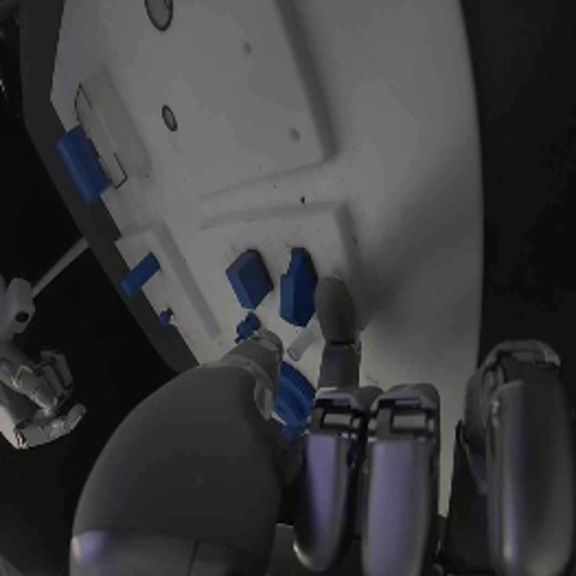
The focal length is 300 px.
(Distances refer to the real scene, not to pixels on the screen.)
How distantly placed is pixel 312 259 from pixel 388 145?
0.056 m

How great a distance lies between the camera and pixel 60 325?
4.196ft

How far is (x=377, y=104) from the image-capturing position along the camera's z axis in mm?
90

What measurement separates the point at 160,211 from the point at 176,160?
0.087m

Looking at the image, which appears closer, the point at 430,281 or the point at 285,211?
the point at 430,281

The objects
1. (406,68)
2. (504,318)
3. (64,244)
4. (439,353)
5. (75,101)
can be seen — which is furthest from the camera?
(64,244)

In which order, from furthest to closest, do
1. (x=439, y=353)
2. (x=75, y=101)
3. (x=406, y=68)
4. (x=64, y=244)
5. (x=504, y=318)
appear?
(x=64, y=244), (x=75, y=101), (x=439, y=353), (x=504, y=318), (x=406, y=68)

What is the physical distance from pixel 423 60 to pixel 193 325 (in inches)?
11.31

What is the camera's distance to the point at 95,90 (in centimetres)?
17.4

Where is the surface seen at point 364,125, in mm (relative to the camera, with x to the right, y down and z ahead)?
(26, -46, 97)

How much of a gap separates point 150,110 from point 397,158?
14.4cm

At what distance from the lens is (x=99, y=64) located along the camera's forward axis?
0.593 ft

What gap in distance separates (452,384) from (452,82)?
0.345 feet

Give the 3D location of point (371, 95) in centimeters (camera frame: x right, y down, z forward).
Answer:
(2.7, -5.1, 9.0)

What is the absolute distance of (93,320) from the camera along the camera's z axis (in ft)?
4.482

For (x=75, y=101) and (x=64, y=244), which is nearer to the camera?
(x=75, y=101)

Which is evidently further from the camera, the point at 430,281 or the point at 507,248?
the point at 430,281

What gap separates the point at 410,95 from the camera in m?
0.082

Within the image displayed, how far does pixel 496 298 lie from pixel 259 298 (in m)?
0.119

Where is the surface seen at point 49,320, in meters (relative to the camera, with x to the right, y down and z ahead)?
(-1.223, 0.080, 1.237)

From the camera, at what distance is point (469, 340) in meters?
0.109

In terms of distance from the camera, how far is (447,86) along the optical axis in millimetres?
73

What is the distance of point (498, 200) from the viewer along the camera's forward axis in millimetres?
83
